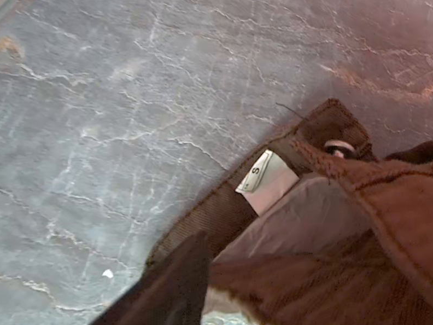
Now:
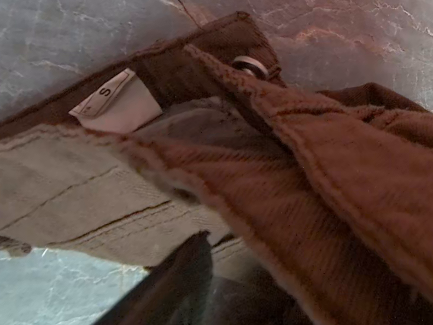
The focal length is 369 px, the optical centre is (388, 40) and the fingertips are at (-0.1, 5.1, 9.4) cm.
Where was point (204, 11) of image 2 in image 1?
[352, 74]
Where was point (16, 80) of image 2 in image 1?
[235, 129]
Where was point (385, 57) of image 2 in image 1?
out of view
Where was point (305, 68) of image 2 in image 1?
[431, 118]
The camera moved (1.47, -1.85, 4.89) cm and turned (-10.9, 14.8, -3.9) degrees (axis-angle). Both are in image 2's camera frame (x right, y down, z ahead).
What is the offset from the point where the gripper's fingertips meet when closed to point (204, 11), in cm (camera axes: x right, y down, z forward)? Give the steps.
Match in image 1: (352, 74)
Lens distortion: small
With the camera's turn undone = (352, 74) rotated by (10.9, -14.8, 3.9) degrees = (251, -3)
Shift in x = 251 − 204 = 47 px
Pixels from centre = 251 − 388 = -137 px
Depth = (focal length × move right − pixels from centre × move ahead) ÷ shift = (369 × 1.47 − (-137) × 4.89) ÷ 47 = (542.43 − (-669.93)) ÷ 47 = 1212.36 ÷ 47 = 25.8 cm
Right of the camera = (x − centre x) × depth ÷ focal length = (204 − 388) × 25.8 ÷ 369 = -12.9 cm
Down from the camera = (y − centre y) × depth ÷ focal length = (11 − 40) × 25.8 ÷ 369 = -2.0 cm
Offset = (right, down, depth) − fingertips = (-12.9, -2.0, 25.8) − (-0.1, 5.1, 9.4) = (-12.8, -7.1, 16.4) cm
Between the fingers? no
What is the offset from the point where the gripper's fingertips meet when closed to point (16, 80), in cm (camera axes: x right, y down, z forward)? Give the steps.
Match in image 1: (235, 129)
Lens distortion: small
With the camera's turn undone = (235, 129) rotated by (10.9, -14.8, 3.9) degrees = (109, 50)
Shift in x = 109 − 16 = 93 px
Pixels from centre = 109 − 388 = -279 px
Depth = (focal length × move right − pixels from centre × move ahead) ÷ shift = (369 × 1.47 − (-279) × 4.89) ÷ 93 = (542.43 − (-1364.31)) ÷ 93 = 1906.74 ÷ 93 = 20.5 cm
Right of the camera = (x − centre x) × depth ÷ focal length = (16 − 388) × 20.5 ÷ 369 = -20.7 cm
Down from the camera = (y − centre y) × depth ÷ focal length = (80 − 40) × 20.5 ÷ 369 = 2.2 cm
Offset = (right, down, depth) − fingertips = (-20.7, 2.2, 20.5) − (-0.1, 5.1, 9.4) = (-20.6, -2.9, 11.1) cm
Between the fingers? no
